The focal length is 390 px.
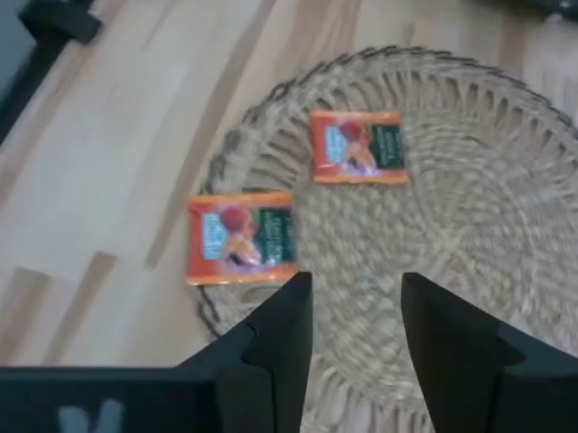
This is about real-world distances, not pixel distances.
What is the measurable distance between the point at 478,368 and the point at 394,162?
26.5cm

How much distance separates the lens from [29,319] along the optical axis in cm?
26.8

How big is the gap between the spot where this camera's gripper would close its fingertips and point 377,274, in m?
0.19

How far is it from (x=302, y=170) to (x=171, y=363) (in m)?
0.17

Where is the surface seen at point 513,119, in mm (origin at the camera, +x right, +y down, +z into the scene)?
(205, -88, 341)

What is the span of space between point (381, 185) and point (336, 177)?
1.46 inches

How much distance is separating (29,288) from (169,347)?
0.10 m

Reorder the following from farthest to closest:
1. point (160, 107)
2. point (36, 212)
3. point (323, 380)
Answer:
point (160, 107) > point (36, 212) > point (323, 380)

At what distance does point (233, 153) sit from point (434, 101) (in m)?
0.18

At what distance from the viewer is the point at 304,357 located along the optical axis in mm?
87

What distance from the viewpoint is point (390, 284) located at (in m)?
0.28

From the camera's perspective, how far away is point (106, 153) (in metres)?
0.31

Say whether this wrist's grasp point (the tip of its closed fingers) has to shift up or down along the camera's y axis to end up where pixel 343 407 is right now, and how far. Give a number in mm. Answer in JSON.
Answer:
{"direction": "down", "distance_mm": 108}

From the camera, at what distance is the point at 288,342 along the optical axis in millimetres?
69

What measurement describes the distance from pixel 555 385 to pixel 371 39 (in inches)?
14.54

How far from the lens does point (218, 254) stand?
277mm

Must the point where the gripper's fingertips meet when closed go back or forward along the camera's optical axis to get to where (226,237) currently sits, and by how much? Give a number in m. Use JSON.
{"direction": "forward", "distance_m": 0.174}

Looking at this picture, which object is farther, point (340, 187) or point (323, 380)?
point (340, 187)

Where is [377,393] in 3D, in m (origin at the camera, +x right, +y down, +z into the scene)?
(0.061, 0.121, 0.261)

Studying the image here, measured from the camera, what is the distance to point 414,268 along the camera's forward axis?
0.29 m

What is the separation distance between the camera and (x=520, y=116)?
343 mm

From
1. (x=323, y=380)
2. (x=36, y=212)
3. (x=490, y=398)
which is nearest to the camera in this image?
(x=490, y=398)

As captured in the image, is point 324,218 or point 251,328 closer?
point 251,328

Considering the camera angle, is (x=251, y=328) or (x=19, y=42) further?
(x=19, y=42)

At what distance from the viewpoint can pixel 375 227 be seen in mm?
297

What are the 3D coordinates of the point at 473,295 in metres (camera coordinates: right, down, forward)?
(0.141, 0.060, 0.287)

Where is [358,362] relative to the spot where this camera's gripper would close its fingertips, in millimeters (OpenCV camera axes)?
(29, 82, 158)
